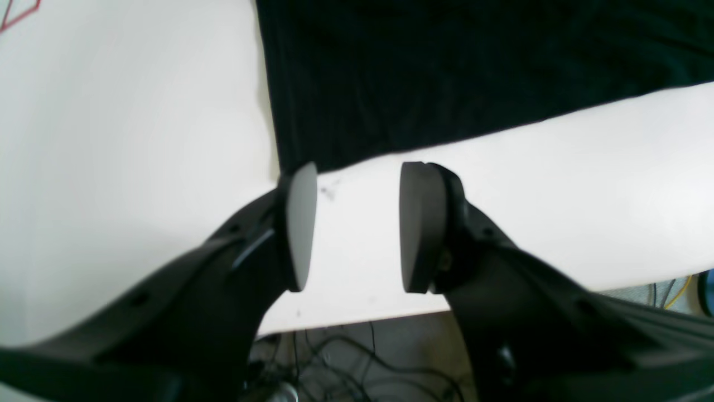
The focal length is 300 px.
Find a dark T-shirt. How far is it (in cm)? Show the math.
Position in the image: (403, 74)
Edge pixels: (269, 85), (689, 85)
Apparent span = 689 - 269 = 420 px
Physical span ≈ 30.1 cm
Distance = focal length · physical span / apparent span = 300 · 30.1 / 420 = 21.5 cm
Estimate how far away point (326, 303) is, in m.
0.216
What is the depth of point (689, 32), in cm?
20.4
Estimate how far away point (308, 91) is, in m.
0.235
